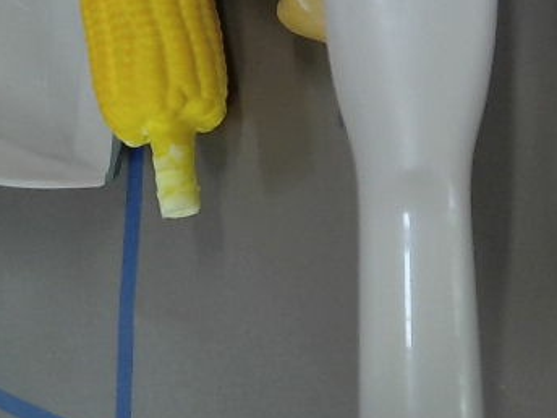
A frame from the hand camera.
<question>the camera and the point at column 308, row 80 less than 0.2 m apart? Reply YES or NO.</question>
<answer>NO</answer>
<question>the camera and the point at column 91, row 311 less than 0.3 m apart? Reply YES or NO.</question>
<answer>NO</answer>
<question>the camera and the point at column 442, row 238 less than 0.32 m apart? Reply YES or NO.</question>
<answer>YES</answer>
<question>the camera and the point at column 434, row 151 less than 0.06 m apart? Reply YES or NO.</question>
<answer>NO</answer>
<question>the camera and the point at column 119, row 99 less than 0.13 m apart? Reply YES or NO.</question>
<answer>NO</answer>
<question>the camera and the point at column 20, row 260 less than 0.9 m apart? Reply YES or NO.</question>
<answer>YES</answer>
